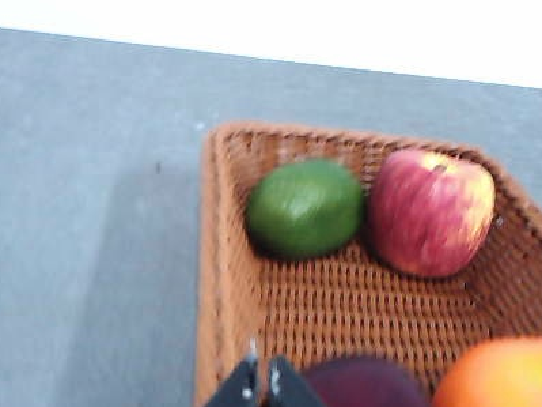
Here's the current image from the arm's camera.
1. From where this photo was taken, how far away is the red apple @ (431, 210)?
around 338 mm
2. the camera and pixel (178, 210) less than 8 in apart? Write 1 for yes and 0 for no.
0
